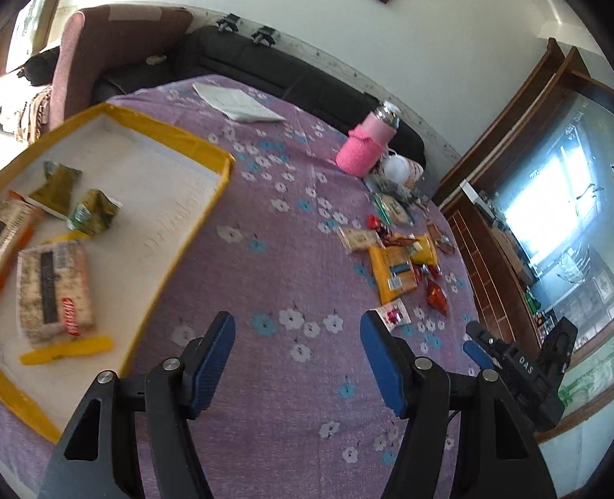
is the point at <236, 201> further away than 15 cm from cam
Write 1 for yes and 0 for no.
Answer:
1
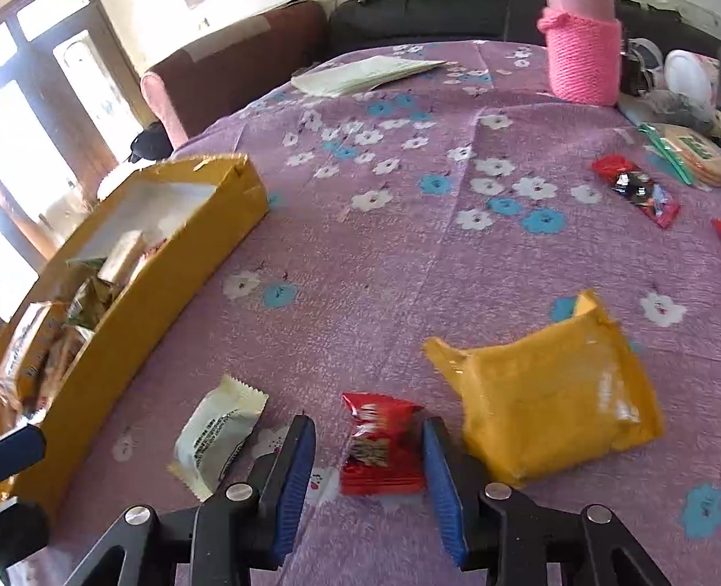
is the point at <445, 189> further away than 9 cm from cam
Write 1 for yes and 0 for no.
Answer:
1
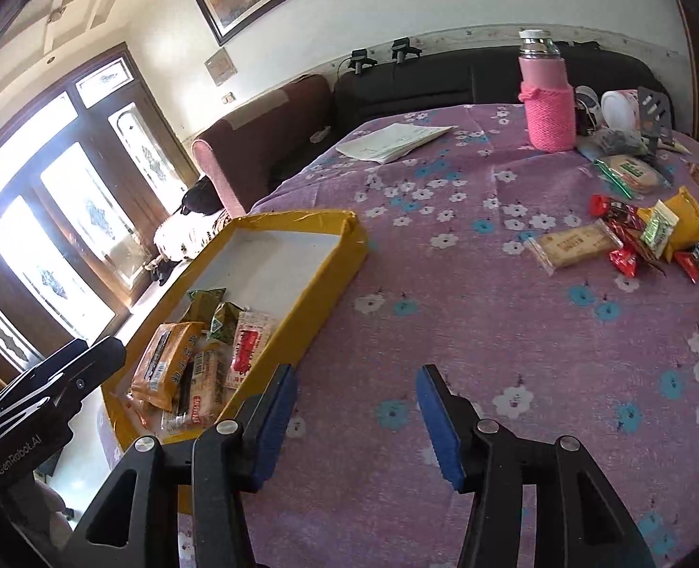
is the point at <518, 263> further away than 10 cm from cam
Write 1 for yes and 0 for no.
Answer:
1
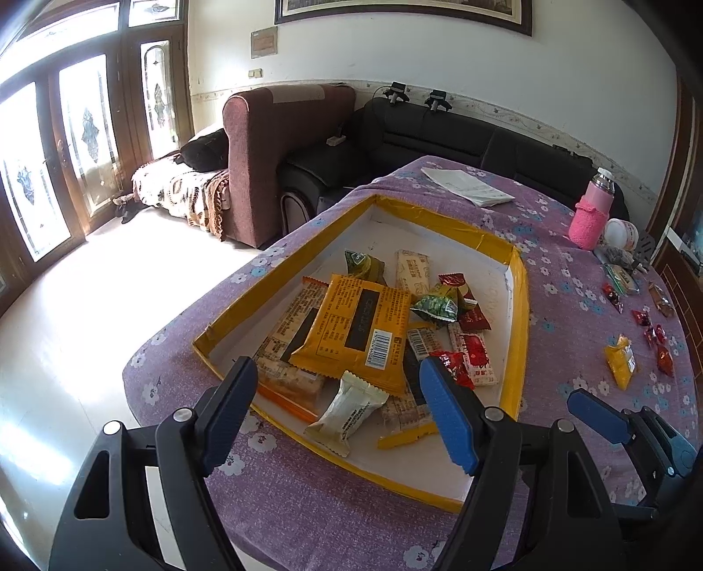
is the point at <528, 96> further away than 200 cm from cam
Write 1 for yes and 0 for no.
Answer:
0
